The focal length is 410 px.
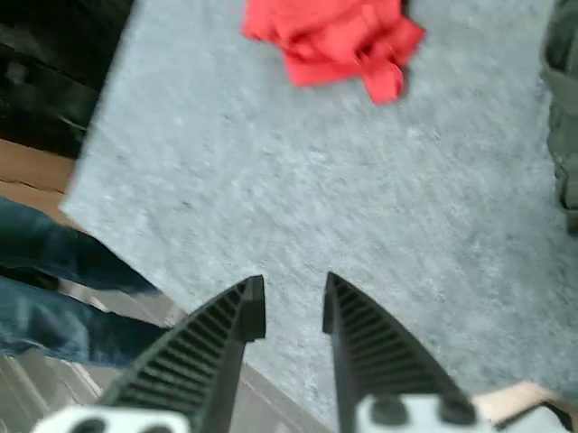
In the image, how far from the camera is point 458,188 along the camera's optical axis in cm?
24.4

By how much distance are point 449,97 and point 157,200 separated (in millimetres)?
258

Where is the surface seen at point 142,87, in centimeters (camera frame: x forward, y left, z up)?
(40.7, 14.4, 13.0)

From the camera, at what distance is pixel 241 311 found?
0.116 metres

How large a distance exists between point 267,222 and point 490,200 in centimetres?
15.2

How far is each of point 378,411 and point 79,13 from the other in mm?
1253

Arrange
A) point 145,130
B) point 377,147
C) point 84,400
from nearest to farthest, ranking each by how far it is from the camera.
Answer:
point 377,147, point 145,130, point 84,400

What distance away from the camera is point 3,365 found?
1640 mm

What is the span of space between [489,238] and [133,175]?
0.316m

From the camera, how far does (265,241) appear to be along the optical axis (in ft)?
1.014

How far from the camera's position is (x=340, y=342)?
10.0 centimetres

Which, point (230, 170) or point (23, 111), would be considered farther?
point (23, 111)

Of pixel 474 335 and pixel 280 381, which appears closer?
pixel 474 335

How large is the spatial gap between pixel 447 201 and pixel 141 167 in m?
0.281

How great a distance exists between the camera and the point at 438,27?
26.2 centimetres

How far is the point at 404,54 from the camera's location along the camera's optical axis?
26.8 centimetres

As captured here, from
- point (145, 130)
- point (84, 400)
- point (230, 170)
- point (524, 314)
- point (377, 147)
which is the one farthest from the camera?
point (84, 400)

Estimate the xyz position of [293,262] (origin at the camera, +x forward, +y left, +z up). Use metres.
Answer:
(0.295, -0.004, -0.032)

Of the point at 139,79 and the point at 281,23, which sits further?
the point at 139,79

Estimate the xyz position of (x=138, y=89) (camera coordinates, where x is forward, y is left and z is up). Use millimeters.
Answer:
(409, 148, 128)

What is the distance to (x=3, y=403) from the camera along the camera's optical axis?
1599mm

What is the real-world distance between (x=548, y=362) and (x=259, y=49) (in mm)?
292

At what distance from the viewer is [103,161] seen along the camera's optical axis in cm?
42.4
